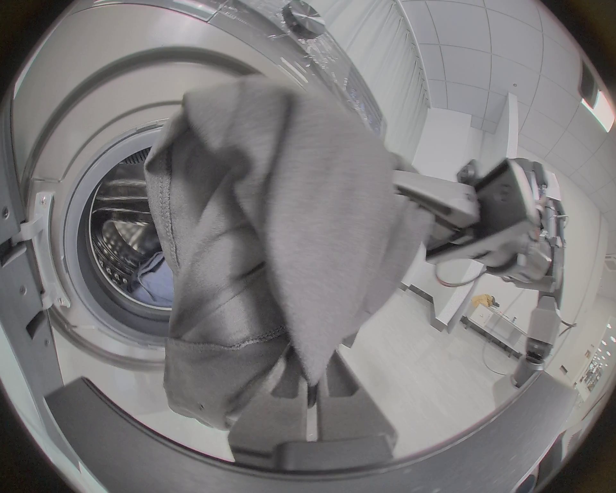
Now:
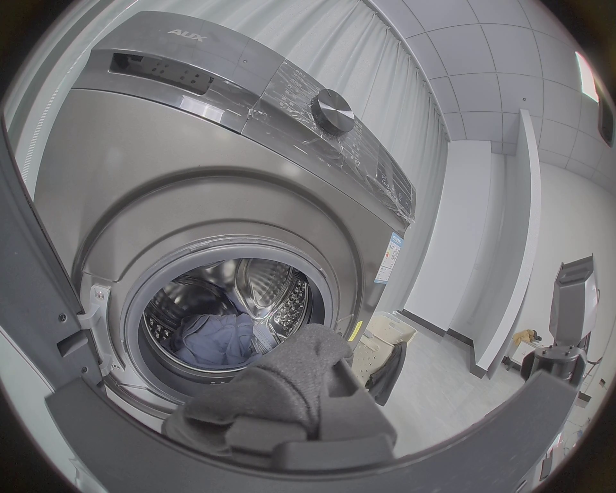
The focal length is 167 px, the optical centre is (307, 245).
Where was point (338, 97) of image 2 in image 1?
[310, 7]
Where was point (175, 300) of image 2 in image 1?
[134, 247]
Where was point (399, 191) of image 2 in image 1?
[369, 113]
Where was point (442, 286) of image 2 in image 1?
hidden
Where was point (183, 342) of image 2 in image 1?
[139, 282]
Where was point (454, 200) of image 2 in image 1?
[425, 164]
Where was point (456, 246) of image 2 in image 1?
hidden
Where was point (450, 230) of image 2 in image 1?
hidden
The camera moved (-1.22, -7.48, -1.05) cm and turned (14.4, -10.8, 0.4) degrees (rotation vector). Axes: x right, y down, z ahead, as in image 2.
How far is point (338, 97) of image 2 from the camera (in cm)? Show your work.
Match in image 1: (310, 7)
Lens distortion: too large to triangulate
Depth by eye ≈ 15.9 cm
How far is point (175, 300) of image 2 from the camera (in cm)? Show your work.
Match in image 1: (134, 247)
Lens distortion: too large to triangulate
Depth by eye ≈ 40.0 cm
